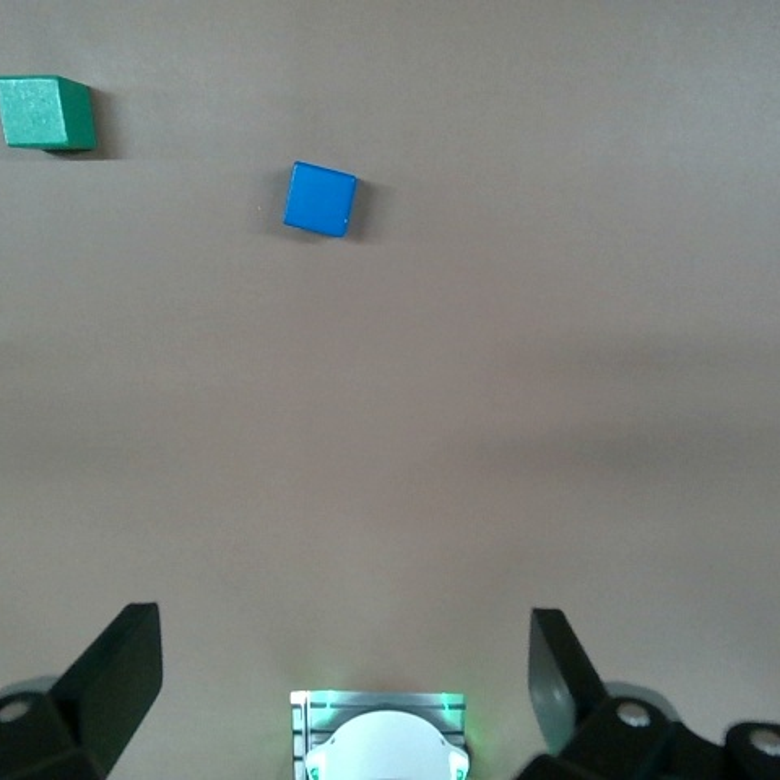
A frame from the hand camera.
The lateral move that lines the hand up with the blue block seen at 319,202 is 1.8 inches to the left.
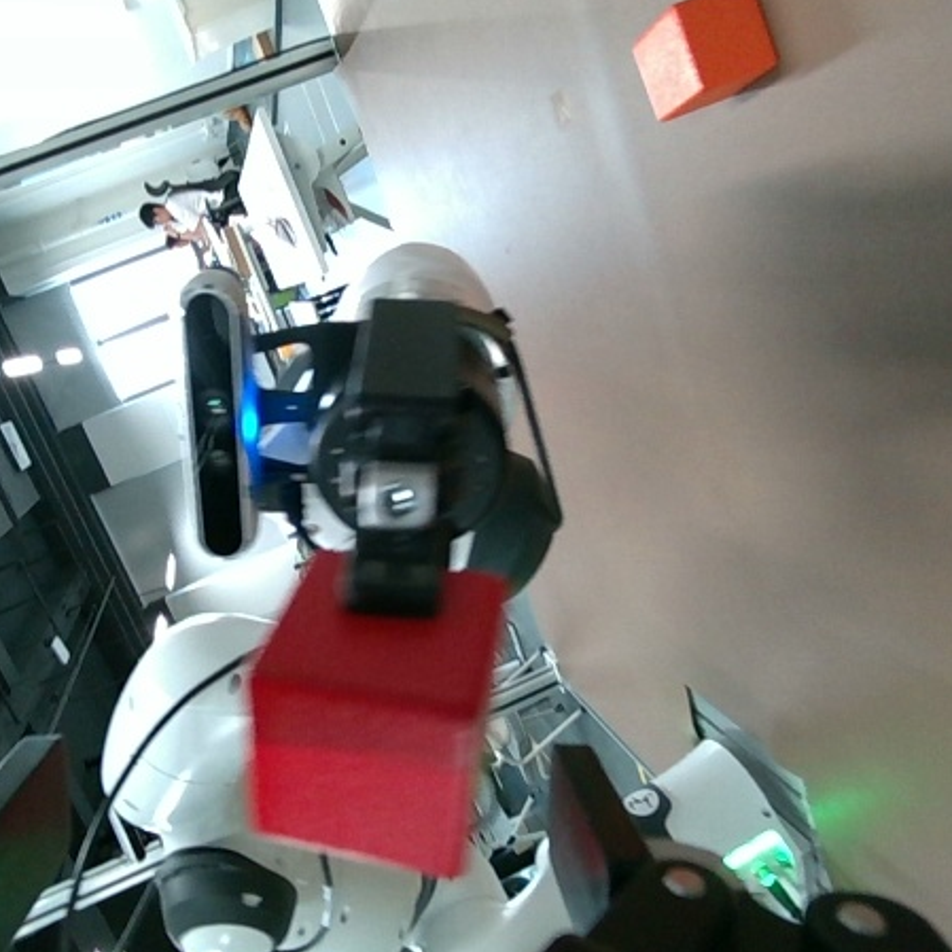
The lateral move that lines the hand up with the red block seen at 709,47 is 7.8 inches to the right.
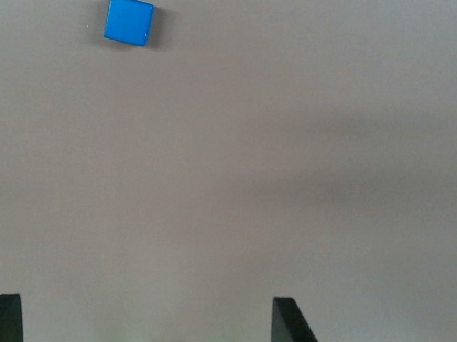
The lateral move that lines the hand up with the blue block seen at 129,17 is 1.8 inches to the left.
